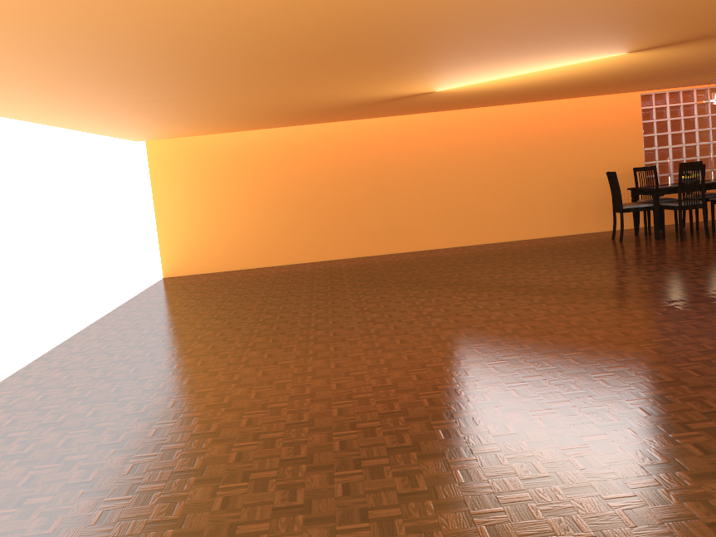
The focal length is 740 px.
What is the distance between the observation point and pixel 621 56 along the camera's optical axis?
5.21 m

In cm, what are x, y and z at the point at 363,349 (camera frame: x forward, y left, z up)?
(455, -4, -50)

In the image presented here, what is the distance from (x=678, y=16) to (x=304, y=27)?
79.2 inches

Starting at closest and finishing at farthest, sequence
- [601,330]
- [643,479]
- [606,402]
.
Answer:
1. [643,479]
2. [606,402]
3. [601,330]

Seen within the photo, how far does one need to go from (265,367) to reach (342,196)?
5.25m

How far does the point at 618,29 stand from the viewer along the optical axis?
13.1 feet

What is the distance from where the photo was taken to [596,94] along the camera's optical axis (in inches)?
342

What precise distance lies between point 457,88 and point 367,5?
12.0 feet

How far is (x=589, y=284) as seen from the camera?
19.6 feet

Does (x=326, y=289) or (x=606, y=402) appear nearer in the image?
(x=606, y=402)

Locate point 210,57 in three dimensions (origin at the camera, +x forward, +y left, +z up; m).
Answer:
(3.57, 0.72, 1.03)

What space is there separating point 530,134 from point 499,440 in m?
7.13

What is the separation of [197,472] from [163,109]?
3.55 m

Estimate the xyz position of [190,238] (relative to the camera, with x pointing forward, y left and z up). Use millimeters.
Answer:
(9360, 2138, 381)

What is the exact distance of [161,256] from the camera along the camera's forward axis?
9.36 meters

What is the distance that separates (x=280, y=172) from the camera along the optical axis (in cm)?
931

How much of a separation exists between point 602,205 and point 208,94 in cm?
622

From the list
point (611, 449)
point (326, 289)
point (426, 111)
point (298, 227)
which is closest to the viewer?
point (611, 449)

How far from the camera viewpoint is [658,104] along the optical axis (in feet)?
31.0

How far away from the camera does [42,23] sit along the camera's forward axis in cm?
256

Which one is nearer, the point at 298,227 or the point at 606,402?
the point at 606,402

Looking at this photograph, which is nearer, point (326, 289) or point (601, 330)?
point (601, 330)

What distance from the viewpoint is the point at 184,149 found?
30.2ft
